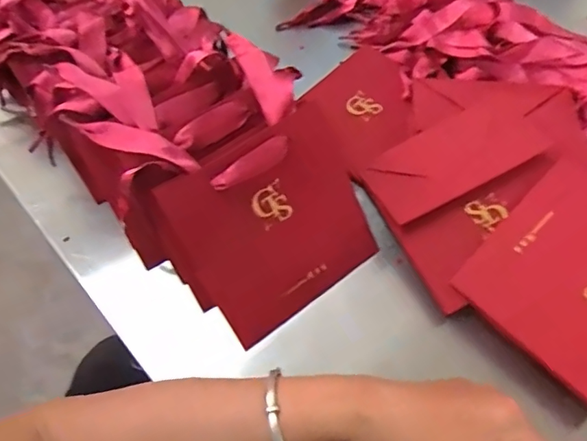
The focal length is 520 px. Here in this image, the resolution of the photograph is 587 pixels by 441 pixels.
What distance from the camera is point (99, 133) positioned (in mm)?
358

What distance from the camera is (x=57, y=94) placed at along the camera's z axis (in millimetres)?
369

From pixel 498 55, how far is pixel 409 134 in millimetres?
139

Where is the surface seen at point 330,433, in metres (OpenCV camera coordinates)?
(0.021, 0.125, 0.306)

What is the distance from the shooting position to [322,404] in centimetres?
30.8

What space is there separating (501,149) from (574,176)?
2.22 inches

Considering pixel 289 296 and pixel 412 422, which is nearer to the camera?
pixel 412 422

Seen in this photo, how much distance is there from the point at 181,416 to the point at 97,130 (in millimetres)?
201

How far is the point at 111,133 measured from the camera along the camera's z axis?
1.169 ft

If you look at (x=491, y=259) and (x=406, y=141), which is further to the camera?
(x=406, y=141)

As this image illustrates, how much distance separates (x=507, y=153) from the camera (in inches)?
16.49

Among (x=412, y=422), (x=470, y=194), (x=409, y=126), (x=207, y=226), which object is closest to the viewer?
(x=412, y=422)

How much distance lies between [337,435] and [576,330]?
0.651 feet

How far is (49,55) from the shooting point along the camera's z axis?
0.385 metres

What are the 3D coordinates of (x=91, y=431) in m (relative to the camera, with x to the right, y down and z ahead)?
(-0.123, 0.128, 0.308)

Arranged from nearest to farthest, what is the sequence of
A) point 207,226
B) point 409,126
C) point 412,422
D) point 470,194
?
point 412,422 → point 207,226 → point 470,194 → point 409,126

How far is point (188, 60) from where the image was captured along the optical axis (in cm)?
38.8

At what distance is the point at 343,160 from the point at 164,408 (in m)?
0.232

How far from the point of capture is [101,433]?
309 millimetres

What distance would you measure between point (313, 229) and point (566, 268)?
18.7 cm

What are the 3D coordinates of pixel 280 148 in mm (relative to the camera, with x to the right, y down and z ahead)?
(-9, -52, 368)

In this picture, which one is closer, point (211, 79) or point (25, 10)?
point (211, 79)

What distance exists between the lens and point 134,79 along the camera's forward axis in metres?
0.377
